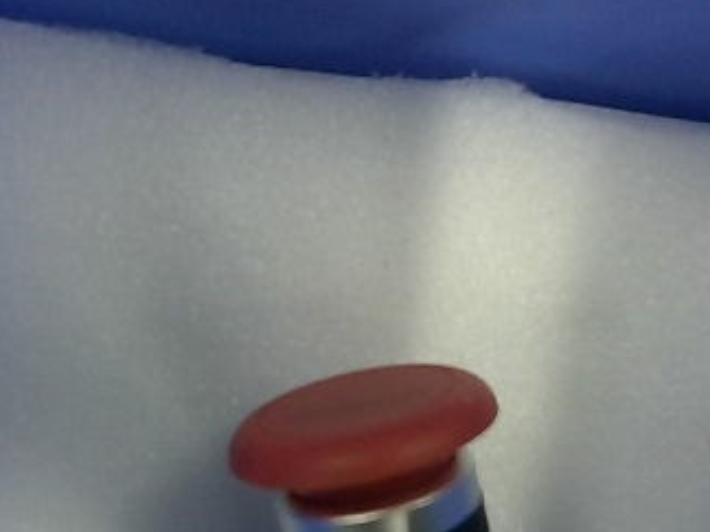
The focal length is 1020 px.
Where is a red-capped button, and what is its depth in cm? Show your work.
Location: (358, 436)
Opposite edges: (230, 462), (495, 413)
Size in the image = sqrt((495 - 230)^2 + (462 - 413)^2) = 269 px
Real size: about 3.8 cm
Distance = focal length * real size / size in the image = 1020 * 3.8 / 269 = 14.4 cm
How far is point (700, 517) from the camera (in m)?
0.177
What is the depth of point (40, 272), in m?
0.162
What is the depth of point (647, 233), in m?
0.169
